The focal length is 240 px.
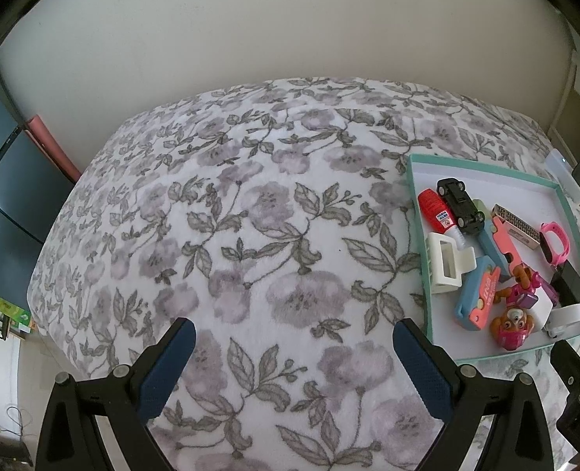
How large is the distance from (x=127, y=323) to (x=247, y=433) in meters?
0.21

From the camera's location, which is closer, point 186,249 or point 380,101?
point 186,249

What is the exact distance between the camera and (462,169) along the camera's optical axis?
248mm

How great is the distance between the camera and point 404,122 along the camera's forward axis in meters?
0.32

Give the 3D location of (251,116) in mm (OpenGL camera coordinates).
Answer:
(-74, 230, -419)

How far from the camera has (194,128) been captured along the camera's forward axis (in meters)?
0.45

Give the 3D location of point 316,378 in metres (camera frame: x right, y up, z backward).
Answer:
(0.023, -0.126, -0.185)

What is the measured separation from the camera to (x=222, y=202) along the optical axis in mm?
314

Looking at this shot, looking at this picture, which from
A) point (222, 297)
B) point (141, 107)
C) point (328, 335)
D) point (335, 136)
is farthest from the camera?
point (141, 107)

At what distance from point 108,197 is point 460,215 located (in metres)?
0.61

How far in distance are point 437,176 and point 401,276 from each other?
0.500ft

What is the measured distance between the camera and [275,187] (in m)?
0.31

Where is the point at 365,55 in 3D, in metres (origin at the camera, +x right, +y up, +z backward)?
(0.165, 0.405, -0.407)

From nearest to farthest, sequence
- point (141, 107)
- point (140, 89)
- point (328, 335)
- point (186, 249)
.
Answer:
point (328, 335), point (186, 249), point (140, 89), point (141, 107)

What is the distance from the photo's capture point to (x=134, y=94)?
599 millimetres

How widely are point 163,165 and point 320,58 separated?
1.360 feet

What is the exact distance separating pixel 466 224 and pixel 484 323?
0.338ft

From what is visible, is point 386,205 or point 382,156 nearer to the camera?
point 386,205

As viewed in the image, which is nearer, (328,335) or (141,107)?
(328,335)

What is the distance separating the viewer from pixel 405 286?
211 mm

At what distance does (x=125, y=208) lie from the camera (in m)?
0.37

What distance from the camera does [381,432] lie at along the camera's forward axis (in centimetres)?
14.5

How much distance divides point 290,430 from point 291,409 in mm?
21
